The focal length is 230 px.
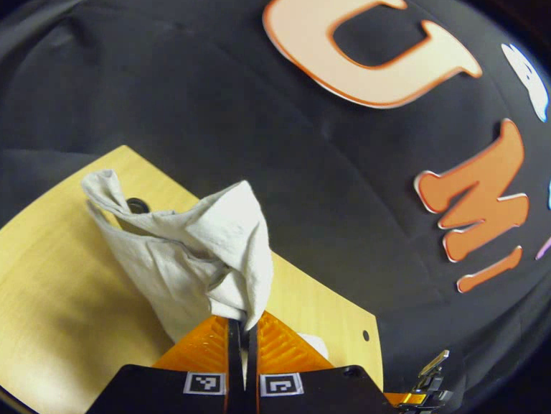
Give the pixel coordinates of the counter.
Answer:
[29,309]

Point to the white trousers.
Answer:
(186, 251)

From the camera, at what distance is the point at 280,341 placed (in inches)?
3.66

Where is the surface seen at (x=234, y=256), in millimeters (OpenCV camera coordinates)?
(-19, 26, 103)

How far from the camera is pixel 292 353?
82 millimetres

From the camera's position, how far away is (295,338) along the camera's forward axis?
9.6cm

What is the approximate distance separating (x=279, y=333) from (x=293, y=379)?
0.044 m

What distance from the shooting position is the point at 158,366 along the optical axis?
0.062 m

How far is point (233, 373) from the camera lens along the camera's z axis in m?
0.063

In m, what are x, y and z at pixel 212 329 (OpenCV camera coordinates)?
(-0.030, 0.071, 0.098)

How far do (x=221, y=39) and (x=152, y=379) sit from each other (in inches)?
13.18

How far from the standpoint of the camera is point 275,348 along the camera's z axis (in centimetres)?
8.7

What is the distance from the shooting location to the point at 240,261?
0.104m

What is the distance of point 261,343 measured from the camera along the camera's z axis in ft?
0.300
